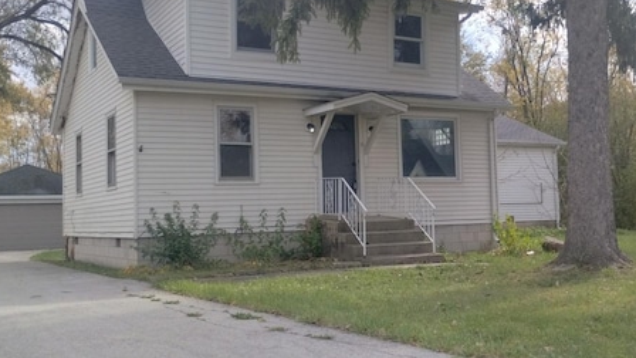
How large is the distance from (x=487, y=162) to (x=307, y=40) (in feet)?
16.8

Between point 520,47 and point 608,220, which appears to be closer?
point 608,220

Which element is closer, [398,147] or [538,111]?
[398,147]

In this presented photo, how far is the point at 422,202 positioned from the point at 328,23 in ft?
14.1

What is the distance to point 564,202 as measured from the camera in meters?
27.2

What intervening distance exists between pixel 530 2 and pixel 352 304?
29.9 ft

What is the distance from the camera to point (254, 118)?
1493 cm

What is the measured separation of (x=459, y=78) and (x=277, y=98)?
15.2ft

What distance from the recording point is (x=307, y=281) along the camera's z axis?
1120 cm

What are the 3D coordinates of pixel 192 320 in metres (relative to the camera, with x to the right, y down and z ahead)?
(-1.36, 1.54, 8.30)

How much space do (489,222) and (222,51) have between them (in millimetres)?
7153

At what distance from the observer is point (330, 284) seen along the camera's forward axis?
10758mm

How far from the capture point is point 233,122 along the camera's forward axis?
14841 mm

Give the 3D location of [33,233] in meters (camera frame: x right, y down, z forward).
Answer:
(-11.64, 2.23, 31.63)

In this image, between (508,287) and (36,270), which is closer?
(508,287)

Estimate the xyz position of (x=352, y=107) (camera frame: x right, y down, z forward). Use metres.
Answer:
(0.70, -1.45, 15.04)

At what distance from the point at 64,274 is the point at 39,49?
18011 millimetres

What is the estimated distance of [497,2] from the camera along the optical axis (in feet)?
116

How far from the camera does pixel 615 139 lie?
25814 millimetres

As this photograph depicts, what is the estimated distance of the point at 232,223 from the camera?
575 inches

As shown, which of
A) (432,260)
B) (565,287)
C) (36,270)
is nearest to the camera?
(565,287)

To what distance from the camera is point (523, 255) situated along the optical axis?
14.7m

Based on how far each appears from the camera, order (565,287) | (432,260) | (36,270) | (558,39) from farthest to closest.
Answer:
(558,39) > (36,270) > (432,260) > (565,287)
